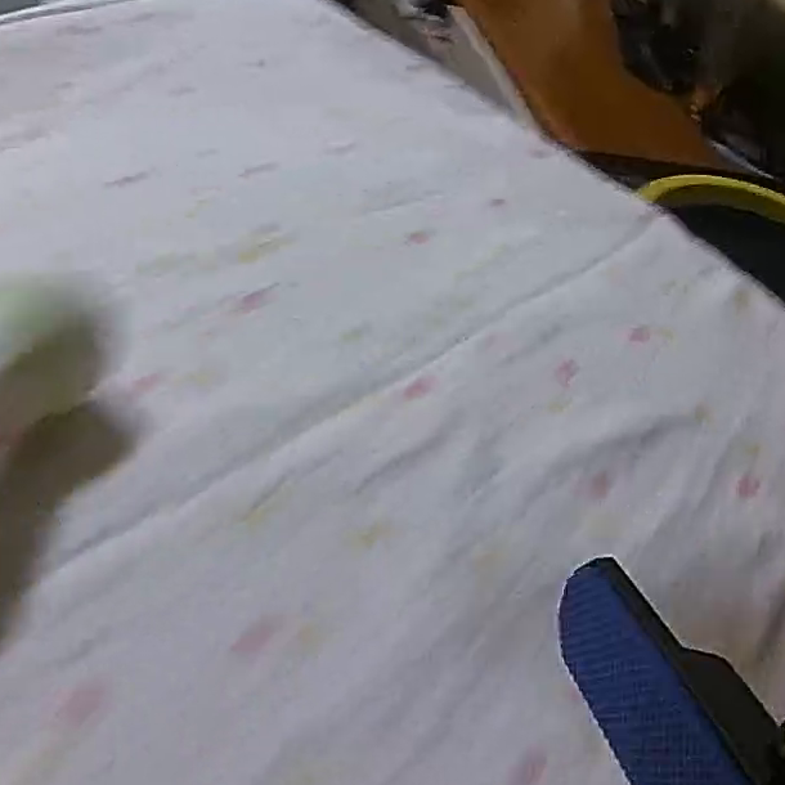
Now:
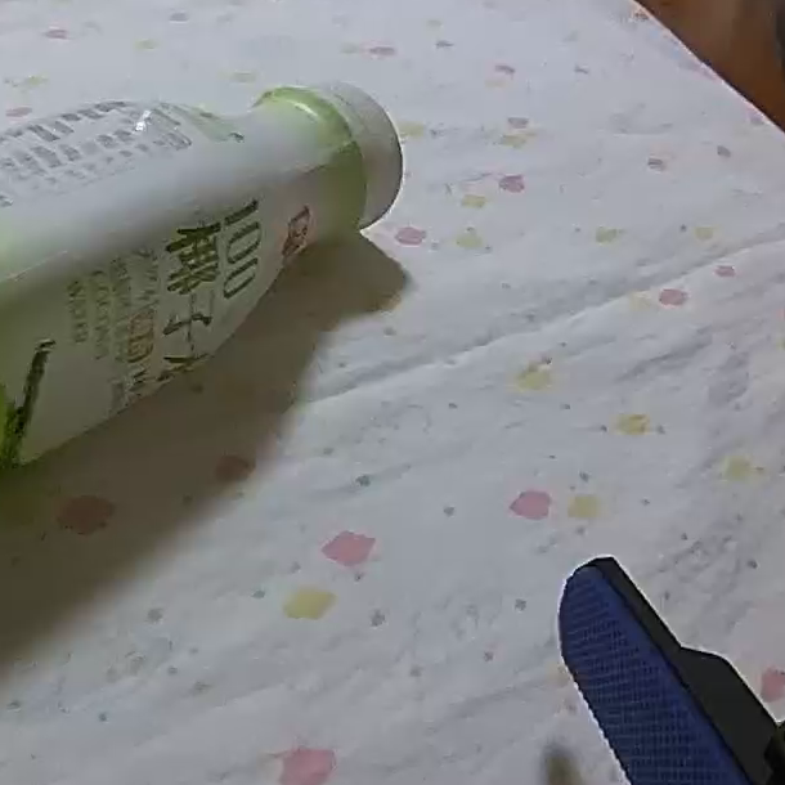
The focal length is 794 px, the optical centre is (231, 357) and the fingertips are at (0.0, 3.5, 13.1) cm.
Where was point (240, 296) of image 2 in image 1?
out of view
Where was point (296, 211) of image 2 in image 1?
out of view
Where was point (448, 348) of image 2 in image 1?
[176, 495]
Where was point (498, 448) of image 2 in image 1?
[222, 591]
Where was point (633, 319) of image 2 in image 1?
[376, 421]
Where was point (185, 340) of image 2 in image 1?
out of view
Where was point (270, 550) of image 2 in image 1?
[5, 724]
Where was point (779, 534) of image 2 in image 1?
[536, 616]
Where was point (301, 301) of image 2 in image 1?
[34, 478]
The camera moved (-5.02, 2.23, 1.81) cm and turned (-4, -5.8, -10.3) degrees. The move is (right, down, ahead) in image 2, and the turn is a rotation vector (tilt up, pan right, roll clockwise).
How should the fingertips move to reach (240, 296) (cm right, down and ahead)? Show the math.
Match in image 1: out of view, so can't triangulate
Depth by eye ≈ 15.5 cm
Right of the camera = (x − centre x) × depth ÷ focal length = (240 − 231) × 15.5 ÷ 794 = 0.2 cm
Down from the camera = (y − centre y) × depth ÷ focal length = (296 − 357) × 15.5 ÷ 794 = -1.2 cm
From the fingertips = (right, down, depth) − fingertips = (0.2, -1.2, 15.5) − (0.0, 3.5, 13.1) = (0.2, -4.7, 2.4) cm
Between the fingers? no
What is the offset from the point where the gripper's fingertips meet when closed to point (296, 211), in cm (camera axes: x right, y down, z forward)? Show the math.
Match in image 1: out of view, so can't triangulate
Depth by eye ≈ 16.1 cm
Right of the camera = (x − centre x) × depth ÷ focal length = (296 − 231) × 16.1 ÷ 794 = 1.3 cm
Down from the camera = (y − centre y) × depth ÷ focal length = (211 − 357) × 16.1 ÷ 794 = -3.0 cm
From the fingertips = (right, down, depth) − fingertips = (1.3, -3.0, 16.1) − (0.0, 3.5, 13.1) = (1.3, -6.5, 3.0) cm
Between the fingers? no
